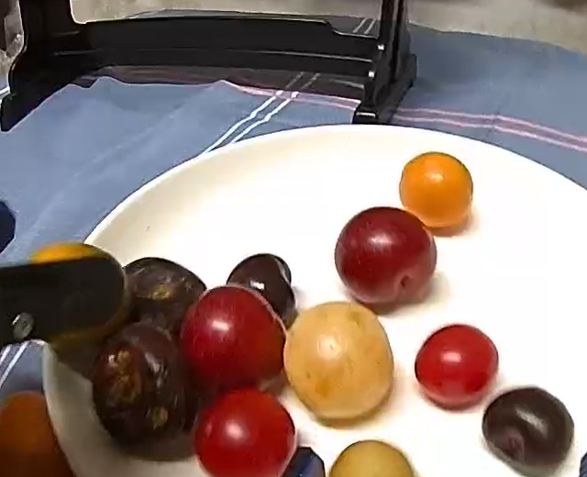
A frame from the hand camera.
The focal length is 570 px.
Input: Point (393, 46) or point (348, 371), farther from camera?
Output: Point (393, 46)
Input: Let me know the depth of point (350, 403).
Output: ~17.8 cm
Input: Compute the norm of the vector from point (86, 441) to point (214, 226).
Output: ~13.8 cm
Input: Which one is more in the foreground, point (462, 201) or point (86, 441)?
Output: Point (86, 441)
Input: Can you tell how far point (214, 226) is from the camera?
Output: ~28.4 cm
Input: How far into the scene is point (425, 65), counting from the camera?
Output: ~46.7 cm
